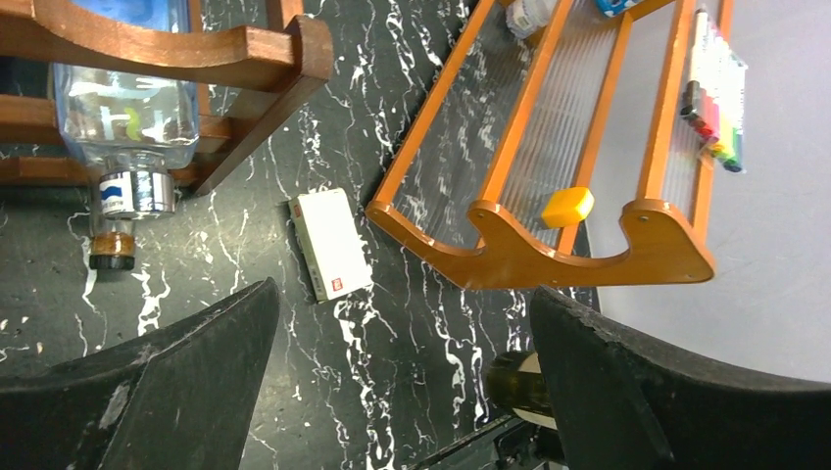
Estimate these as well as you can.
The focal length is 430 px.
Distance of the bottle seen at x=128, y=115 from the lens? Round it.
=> 0.21 m
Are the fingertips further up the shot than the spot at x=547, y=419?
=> Yes
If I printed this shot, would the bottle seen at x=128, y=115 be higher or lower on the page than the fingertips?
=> Higher
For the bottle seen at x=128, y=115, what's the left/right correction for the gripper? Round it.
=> Left: 0.14 m
